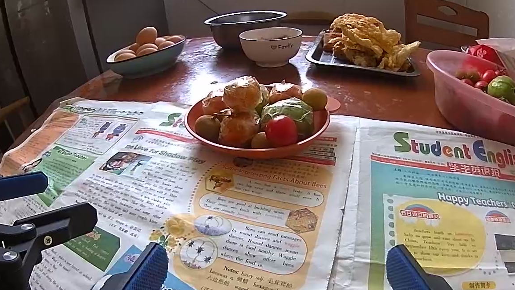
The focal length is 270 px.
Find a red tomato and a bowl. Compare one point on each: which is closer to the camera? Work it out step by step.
Red tomato: at (280, 130), depth ≈ 23.3 cm
Bowl: at (226, 27), depth ≈ 50.2 cm
Depths: 23.3 < 50.2
Answer: red tomato
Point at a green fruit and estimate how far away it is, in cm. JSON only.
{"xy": [503, 87], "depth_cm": 22.7}
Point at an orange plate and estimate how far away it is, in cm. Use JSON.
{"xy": [322, 116], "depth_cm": 27.8}
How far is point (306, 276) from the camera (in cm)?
16.9
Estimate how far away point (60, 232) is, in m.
0.105
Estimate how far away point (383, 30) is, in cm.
42.9
